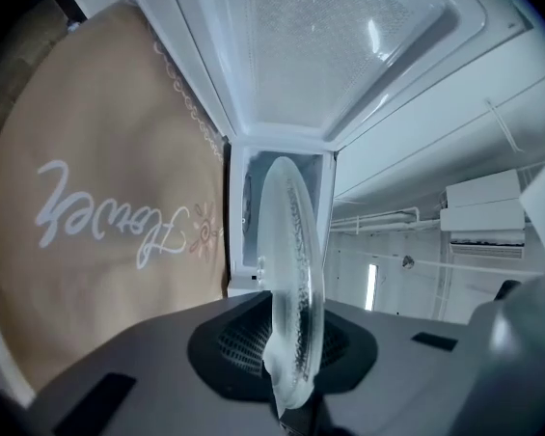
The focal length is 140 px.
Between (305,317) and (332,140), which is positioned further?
(332,140)

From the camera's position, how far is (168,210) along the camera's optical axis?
0.139 meters

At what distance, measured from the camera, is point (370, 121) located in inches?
6.21

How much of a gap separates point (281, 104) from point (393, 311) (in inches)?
151.25

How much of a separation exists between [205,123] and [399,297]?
12.167ft

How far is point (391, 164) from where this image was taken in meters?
1.207

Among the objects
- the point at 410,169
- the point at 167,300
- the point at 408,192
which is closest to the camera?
the point at 167,300

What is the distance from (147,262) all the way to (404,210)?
2569mm

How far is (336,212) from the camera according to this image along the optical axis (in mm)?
3893

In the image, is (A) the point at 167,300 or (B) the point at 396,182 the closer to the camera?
(A) the point at 167,300

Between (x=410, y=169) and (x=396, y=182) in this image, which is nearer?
(x=410, y=169)

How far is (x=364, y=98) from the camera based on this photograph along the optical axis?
5.03 inches

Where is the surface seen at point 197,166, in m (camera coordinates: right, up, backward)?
(-0.110, 0.076, -0.197)

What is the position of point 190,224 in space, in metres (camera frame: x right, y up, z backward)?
(-0.114, -0.008, -0.189)

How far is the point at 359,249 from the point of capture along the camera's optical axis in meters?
3.794

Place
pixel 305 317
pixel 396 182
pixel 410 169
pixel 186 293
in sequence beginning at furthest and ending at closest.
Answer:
pixel 396 182 > pixel 410 169 > pixel 186 293 > pixel 305 317

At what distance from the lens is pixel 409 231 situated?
2180 mm

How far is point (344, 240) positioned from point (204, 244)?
514.0 cm

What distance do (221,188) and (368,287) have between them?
9.980 feet

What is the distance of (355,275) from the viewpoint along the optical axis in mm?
3741

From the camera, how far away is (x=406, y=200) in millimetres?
2037

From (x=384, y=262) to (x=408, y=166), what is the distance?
2.507 meters

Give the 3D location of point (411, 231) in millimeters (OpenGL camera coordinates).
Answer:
(2662, -247, -2131)
